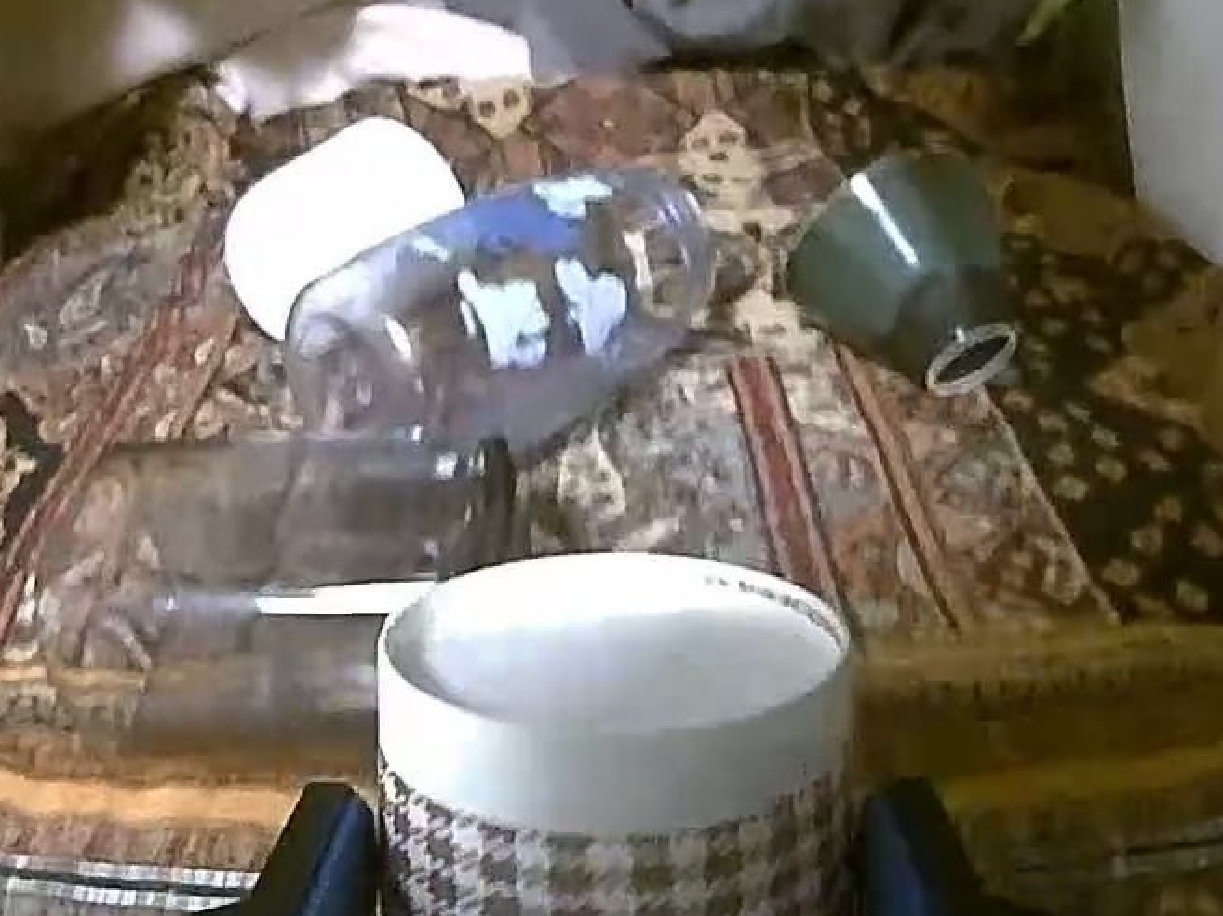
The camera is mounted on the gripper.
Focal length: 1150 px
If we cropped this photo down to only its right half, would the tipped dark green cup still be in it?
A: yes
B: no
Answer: A
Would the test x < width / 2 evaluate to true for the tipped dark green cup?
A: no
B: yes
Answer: A
